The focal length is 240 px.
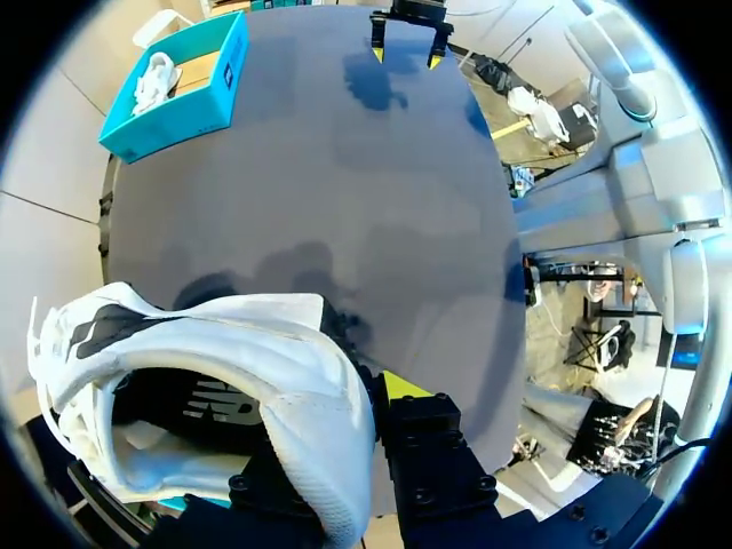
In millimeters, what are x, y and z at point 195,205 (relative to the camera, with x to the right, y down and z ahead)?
(-324, -144, 366)

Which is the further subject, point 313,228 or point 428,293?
point 428,293

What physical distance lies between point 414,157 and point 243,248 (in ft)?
1.262

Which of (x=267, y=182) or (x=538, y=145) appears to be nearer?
(x=267, y=182)

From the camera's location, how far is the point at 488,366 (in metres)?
0.482

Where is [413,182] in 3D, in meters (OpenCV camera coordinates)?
(0.100, -0.197, 0.452)

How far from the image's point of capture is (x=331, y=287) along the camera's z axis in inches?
16.39

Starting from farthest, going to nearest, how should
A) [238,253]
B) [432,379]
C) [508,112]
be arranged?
1. [508,112]
2. [432,379]
3. [238,253]

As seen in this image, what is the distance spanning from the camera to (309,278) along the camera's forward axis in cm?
40.9

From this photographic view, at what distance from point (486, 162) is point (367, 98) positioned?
325mm

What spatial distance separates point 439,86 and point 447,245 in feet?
1.516

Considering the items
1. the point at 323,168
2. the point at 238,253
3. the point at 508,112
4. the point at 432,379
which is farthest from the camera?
the point at 508,112

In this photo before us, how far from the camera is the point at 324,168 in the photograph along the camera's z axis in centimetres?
41.8

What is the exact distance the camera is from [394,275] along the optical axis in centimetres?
43.9

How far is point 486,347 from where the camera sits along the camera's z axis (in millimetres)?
480

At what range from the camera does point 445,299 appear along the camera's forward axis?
46.0 cm

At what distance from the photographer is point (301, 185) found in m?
0.409

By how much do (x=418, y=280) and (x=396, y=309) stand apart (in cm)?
6.8

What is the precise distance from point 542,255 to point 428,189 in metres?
0.674

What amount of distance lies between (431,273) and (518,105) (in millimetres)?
2288

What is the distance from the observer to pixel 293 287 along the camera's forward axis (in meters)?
0.403

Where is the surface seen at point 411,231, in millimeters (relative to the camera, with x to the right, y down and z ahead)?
(90, -93, 448)

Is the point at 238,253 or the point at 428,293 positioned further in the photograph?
the point at 428,293
